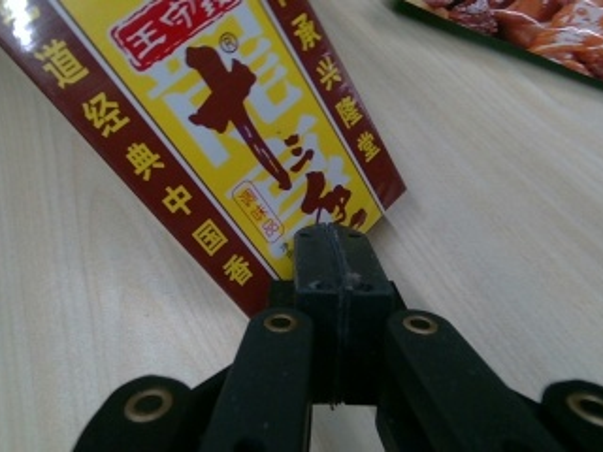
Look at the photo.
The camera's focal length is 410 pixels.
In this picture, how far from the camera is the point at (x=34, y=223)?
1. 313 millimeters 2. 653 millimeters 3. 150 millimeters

3

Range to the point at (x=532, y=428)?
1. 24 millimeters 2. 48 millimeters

2

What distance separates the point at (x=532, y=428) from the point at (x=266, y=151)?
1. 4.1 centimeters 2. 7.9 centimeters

2

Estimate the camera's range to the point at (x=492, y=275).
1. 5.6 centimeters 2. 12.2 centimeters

2

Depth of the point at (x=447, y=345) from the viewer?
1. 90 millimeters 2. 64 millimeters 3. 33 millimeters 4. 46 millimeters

2

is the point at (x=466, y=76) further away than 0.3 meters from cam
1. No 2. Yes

1

